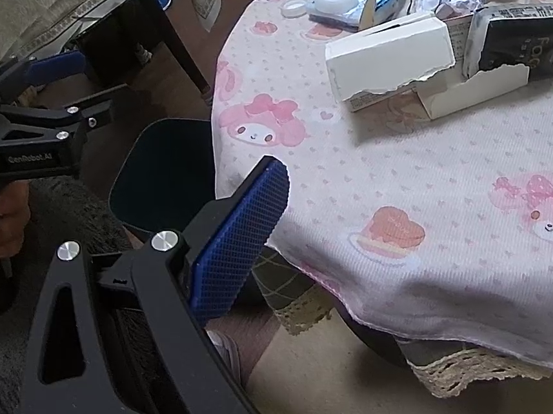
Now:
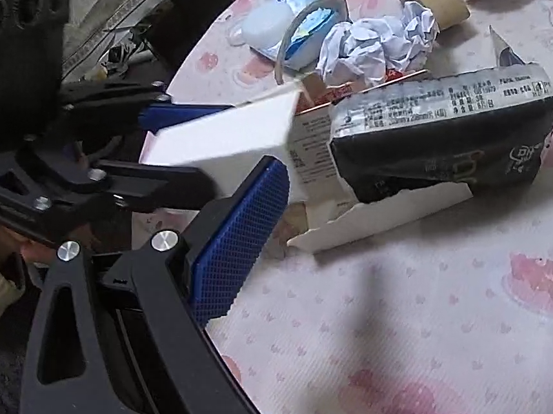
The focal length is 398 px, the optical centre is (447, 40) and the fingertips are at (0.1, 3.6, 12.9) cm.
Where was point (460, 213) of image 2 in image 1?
[517, 94]
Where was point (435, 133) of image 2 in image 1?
[530, 25]
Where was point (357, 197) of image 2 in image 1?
[480, 67]
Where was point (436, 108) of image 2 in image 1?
[532, 12]
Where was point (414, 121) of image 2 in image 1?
[524, 17]
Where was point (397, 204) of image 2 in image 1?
[491, 80]
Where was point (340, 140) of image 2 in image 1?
[493, 22]
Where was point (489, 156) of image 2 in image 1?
[549, 44]
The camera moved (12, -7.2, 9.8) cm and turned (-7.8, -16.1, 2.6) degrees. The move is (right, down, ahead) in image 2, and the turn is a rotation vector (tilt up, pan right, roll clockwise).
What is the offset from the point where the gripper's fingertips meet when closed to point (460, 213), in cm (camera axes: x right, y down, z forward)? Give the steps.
In image 1: (517, 94)
Lens distortion: large, but it mostly cancels out here
With the camera's turn undone = (517, 94) rotated by (7.8, 16.1, -2.6) degrees = (642, 35)
Disparity in x = 642 - 460 = 182 px
Pixels from centre = 642 - 447 = 195 px
Depth = (focal length * move right - pixels from centre * move ahead) / disparity = (398 * 12 - 195 * 9.8) / 182 = (4776 - 1911) / 182 = 2865 / 182 = 15.7 cm
Right of the camera ~ 0.5 cm
Down from the camera ~ 7.4 cm
Offset = (right, down, depth) - fingertips = (0.5, 7.4, 15.7) - (0.1, 3.6, 12.9) = (0.4, 3.8, 2.8) cm
Between the fingers? no
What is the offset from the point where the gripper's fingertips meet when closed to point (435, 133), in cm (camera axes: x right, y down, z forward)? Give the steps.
In image 1: (530, 25)
Lens distortion: small
With the camera's turn undone = (530, 25) rotated by (7.8, 16.1, -2.6) degrees = (658, -42)
Disparity in x = 658 - 435 = 223 px
Pixels from centre = 658 - 447 = 211 px
Depth = (focal length * move right - pixels from centre * move ahead) / disparity = (398 * 12 - 211 * 9.8) / 223 = (4776 - 2067.8) / 223 = 2708.2 / 223 = 12.1 cm
Right of the camera = (x - centre x) * depth / focal length = (435 - 447) * 12.1 / 398 = -0.4 cm
Down from the camera = (y - centre y) * depth / focal length = (133 - 40) * 12.1 / 398 = 2.8 cm
Offset = (right, down, depth) - fingertips = (-0.4, 2.8, 12.1) - (0.1, 3.6, 12.9) = (-0.5, -0.8, -0.8) cm
Between the fingers? yes
